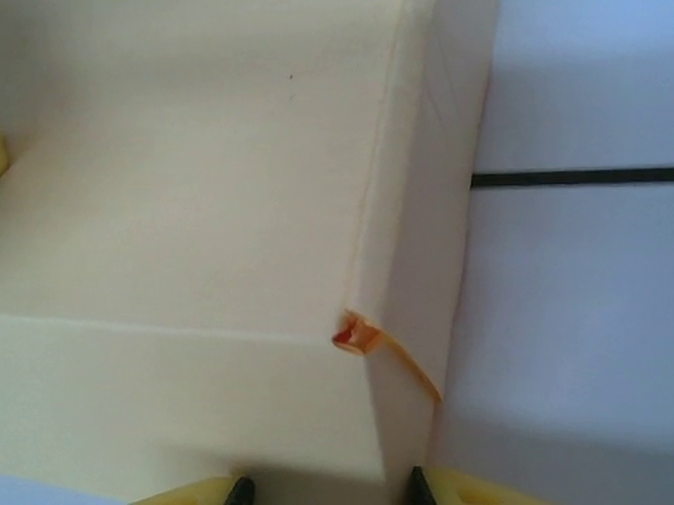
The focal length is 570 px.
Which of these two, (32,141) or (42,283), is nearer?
(42,283)

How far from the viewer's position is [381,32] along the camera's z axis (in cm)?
9.4

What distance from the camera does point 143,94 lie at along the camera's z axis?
0.357 feet

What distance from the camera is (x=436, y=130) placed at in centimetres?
9.7

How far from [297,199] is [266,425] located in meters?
0.034

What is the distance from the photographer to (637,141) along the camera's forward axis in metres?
0.112

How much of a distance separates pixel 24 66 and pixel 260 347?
0.100 m

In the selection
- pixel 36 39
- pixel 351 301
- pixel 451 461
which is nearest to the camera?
pixel 351 301

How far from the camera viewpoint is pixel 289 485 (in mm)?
88

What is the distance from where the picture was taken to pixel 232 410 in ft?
0.274

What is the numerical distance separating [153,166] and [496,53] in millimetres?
84

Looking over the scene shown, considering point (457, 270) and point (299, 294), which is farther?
point (457, 270)

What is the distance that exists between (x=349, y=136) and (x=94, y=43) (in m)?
0.072

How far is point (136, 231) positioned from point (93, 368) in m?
0.024

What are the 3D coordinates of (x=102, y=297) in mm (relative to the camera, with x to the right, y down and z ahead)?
(-37, 7, 87)

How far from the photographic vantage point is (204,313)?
3.10 inches

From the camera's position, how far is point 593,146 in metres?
0.115

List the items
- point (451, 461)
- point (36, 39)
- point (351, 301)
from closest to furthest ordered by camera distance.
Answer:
1. point (351, 301)
2. point (451, 461)
3. point (36, 39)

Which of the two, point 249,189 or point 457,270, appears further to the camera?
point 457,270

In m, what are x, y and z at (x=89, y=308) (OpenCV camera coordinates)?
(-0.039, 0.009, 0.086)

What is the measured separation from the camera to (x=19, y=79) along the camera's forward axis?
0.421 ft

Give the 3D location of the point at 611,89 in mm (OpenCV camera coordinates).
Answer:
(56, -33, 120)
